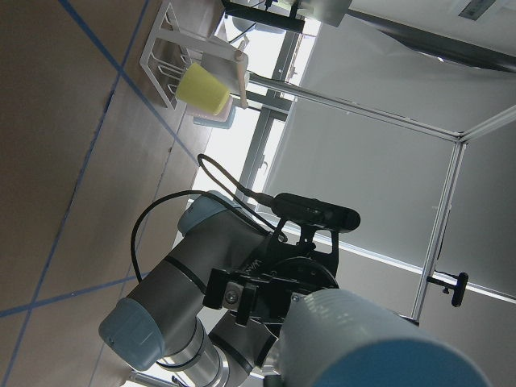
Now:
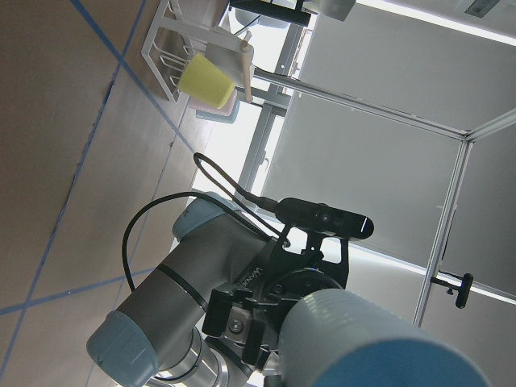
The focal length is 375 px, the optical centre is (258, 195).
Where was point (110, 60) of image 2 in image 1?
[109, 71]
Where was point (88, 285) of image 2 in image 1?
[90, 287]
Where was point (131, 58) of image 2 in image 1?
[129, 68]
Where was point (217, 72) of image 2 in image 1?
[212, 81]
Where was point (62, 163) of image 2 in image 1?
[65, 170]
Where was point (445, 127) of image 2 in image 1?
[439, 129]
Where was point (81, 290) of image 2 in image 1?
[84, 292]
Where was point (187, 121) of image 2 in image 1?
[185, 127]
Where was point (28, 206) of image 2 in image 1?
[34, 211]
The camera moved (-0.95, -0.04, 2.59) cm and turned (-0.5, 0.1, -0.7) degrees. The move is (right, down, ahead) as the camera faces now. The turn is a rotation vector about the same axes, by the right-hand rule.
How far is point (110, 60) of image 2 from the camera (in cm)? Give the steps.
Same point in image 1: (109, 71)
Lens distortion: small
With the camera's turn undone = (109, 71) rotated by (0.5, -0.1, 0.7) degrees = (109, 65)
Disparity in y = 65 − 60 = 5 px, too small to triangulate
Depth ≈ 56.2 cm
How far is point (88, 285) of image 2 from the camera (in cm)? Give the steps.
Same point in image 1: (90, 287)
Lens distortion: small
With the camera's turn undone = (90, 287) rotated by (0.5, -0.1, 0.7) degrees = (88, 282)
Disparity in y = 282 − 285 = -3 px, too small to triangulate
Depth ≈ 74.2 cm
